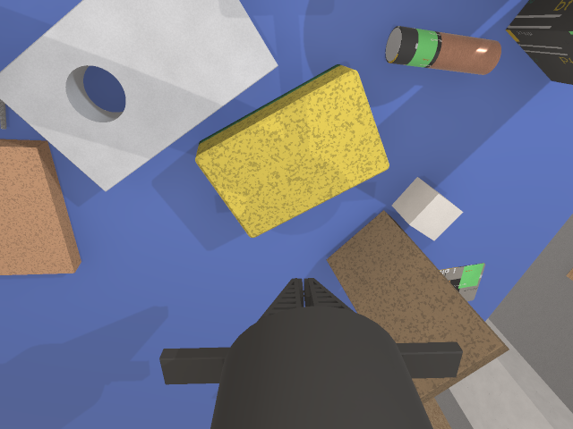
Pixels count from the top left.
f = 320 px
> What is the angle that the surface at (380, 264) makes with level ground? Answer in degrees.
74 deg.
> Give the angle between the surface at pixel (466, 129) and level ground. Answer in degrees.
0 deg.
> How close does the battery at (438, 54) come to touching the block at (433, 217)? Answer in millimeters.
81 mm.
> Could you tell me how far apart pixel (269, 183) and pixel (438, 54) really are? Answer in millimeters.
133 mm.
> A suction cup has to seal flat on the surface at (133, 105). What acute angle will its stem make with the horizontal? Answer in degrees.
90 deg.
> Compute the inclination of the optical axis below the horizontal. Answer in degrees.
58 deg.
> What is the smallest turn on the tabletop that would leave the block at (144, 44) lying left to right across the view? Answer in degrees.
33 deg.
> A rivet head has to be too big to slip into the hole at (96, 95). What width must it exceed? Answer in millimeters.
30 mm.
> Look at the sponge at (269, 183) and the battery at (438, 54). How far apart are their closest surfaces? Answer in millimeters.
26 mm.
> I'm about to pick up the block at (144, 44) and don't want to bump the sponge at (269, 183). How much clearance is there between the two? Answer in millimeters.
13 mm.
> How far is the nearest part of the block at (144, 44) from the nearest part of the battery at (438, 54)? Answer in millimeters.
74 mm.
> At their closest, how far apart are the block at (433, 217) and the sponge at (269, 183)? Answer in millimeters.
49 mm.
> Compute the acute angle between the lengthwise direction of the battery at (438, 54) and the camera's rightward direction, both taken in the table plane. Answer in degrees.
7 deg.
